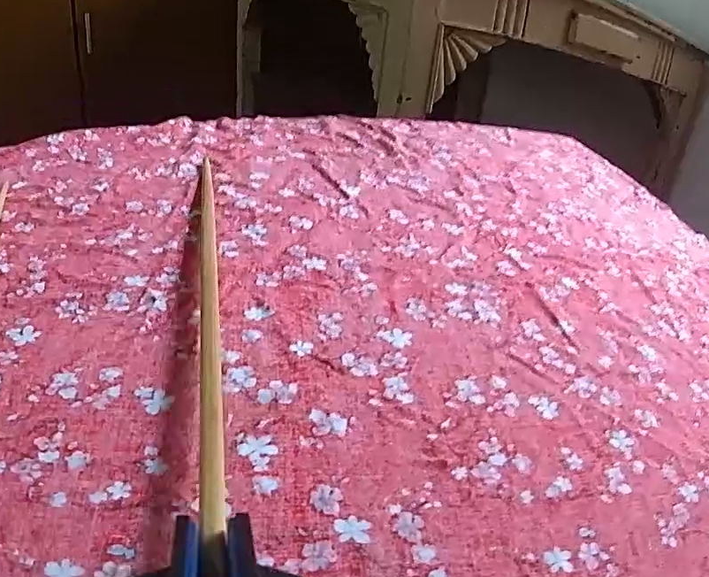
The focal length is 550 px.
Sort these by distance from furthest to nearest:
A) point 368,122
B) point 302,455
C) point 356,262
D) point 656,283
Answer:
point 368,122, point 656,283, point 356,262, point 302,455

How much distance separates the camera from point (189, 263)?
0.230 meters

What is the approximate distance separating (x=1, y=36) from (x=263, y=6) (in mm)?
618

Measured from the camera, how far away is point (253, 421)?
0.164m

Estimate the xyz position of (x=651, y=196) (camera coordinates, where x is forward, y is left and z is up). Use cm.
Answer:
(48.0, -29.9, 10.3)

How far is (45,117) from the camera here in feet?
3.854

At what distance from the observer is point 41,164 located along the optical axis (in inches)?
11.60

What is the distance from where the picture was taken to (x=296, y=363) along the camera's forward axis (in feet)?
0.620

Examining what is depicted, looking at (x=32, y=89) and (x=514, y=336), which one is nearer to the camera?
(x=514, y=336)

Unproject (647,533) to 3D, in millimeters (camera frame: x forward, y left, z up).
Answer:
(159, -110, -76)

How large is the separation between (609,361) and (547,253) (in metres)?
0.091

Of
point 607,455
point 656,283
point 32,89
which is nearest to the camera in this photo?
point 607,455

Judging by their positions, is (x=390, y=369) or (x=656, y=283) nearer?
(x=390, y=369)

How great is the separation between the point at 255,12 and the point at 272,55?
0.132 meters

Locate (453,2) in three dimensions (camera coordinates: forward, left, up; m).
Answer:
(0.648, -0.152, 0.381)

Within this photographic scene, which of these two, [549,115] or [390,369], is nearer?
[390,369]

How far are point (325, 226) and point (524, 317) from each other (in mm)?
107

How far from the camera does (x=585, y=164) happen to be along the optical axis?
0.495 meters

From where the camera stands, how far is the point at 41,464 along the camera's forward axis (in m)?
0.134

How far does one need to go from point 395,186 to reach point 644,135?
112.2 centimetres

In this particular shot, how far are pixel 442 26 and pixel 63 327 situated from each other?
0.649m

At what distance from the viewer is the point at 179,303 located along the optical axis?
205mm

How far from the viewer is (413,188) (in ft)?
1.110
